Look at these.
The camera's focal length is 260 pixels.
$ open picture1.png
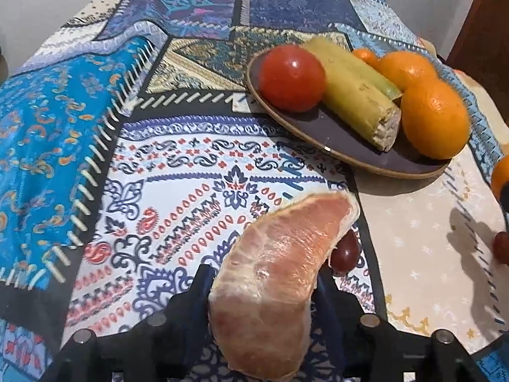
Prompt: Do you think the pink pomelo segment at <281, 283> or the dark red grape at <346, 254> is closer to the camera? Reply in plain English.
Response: In the comparison between the pink pomelo segment at <281, 283> and the dark red grape at <346, 254>, the closer to the camera is the pink pomelo segment.

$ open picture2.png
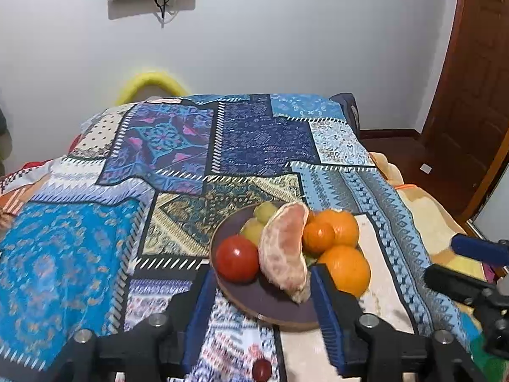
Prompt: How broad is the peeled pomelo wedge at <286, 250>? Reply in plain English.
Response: The breadth of the peeled pomelo wedge at <286, 250> is about 47 millimetres.

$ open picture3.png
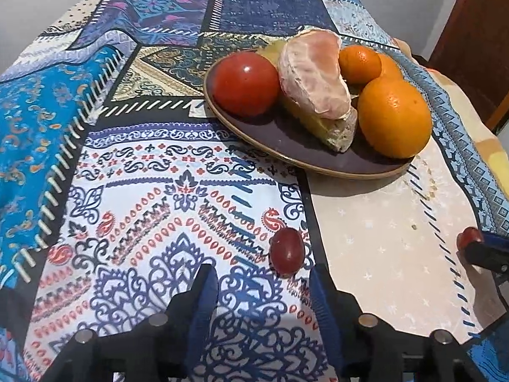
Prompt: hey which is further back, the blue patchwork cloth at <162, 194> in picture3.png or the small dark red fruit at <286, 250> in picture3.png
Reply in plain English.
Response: When the blue patchwork cloth at <162, 194> in picture3.png and the small dark red fruit at <286, 250> in picture3.png are compared by camera distance, the farther is the blue patchwork cloth.

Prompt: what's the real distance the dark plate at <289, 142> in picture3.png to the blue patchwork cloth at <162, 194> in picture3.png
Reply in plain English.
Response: The estimated distance from the blue patchwork cloth at <162, 194> in picture3.png to the dark plate at <289, 142> in picture3.png is 94 millimetres.

